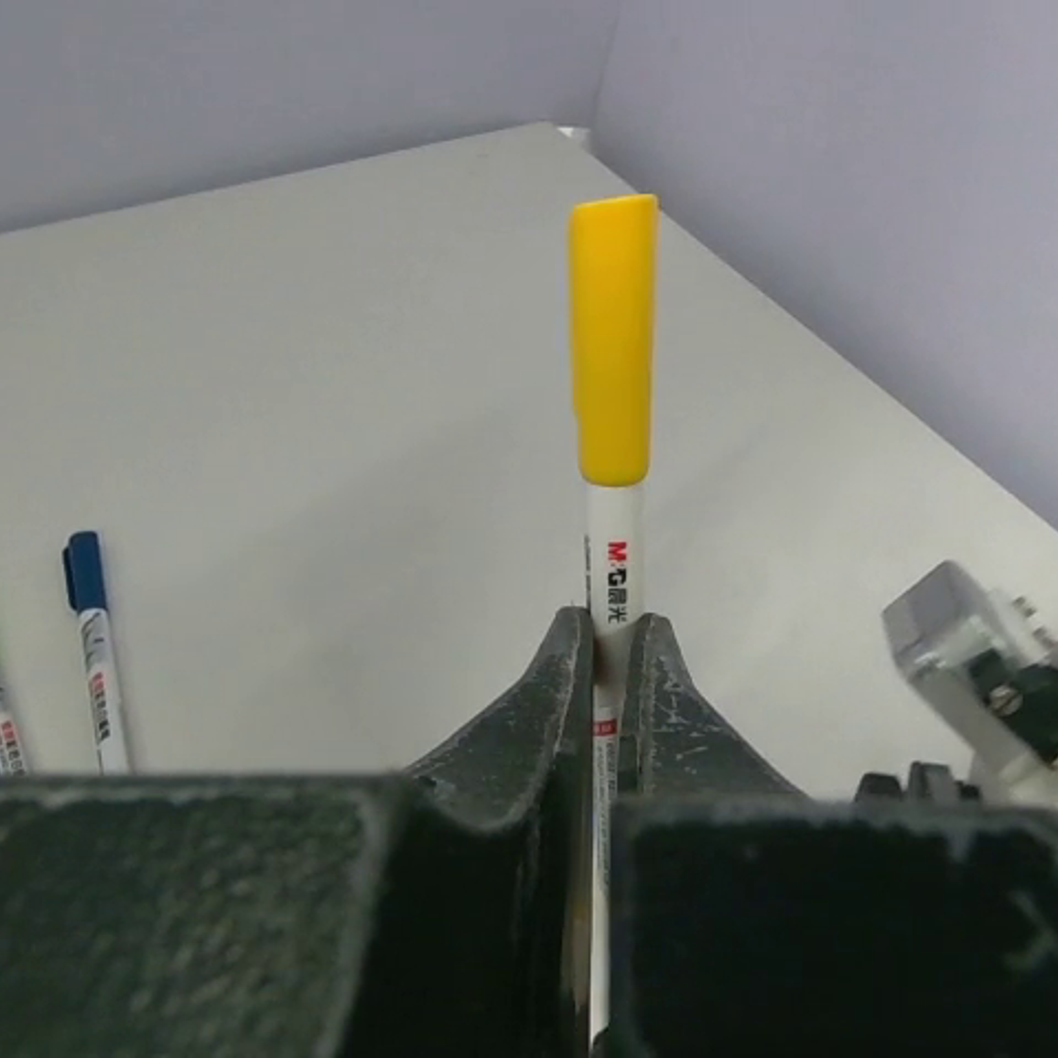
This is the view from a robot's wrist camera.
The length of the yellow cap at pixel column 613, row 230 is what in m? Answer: 0.042 m
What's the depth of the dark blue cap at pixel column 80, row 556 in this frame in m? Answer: 0.375 m
